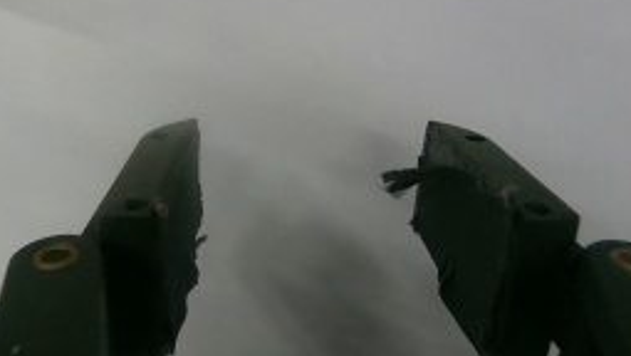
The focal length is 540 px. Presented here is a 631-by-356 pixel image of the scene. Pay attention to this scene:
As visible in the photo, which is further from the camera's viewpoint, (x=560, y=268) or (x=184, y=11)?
(x=184, y=11)

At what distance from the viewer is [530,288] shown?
76 mm

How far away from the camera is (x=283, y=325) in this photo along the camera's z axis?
0.404 feet

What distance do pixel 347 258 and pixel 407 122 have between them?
0.04 metres

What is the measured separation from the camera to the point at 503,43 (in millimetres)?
157

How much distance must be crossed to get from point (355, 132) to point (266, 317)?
5.3cm

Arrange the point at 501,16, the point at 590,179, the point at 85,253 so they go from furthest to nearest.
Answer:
the point at 501,16
the point at 590,179
the point at 85,253

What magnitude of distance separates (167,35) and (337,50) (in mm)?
51

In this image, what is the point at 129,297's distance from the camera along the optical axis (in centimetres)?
7.3

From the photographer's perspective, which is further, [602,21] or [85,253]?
[602,21]

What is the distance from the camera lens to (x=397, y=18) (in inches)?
6.29

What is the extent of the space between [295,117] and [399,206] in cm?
3.6

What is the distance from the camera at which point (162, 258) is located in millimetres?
72

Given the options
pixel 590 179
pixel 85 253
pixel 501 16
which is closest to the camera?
pixel 85 253

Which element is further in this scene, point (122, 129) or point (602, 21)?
point (602, 21)

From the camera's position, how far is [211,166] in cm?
13.8

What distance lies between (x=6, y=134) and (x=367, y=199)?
9.9 cm

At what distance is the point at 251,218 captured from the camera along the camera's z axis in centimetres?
13.3

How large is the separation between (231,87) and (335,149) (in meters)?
0.03

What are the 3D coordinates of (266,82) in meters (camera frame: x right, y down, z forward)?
(-0.014, -0.027, 0.149)

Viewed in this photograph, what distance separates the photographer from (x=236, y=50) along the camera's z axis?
153 mm

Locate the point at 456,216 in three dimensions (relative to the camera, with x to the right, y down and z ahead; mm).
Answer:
(22, 6, 89)

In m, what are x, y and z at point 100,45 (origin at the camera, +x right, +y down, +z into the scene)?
(-0.064, -0.039, 0.152)
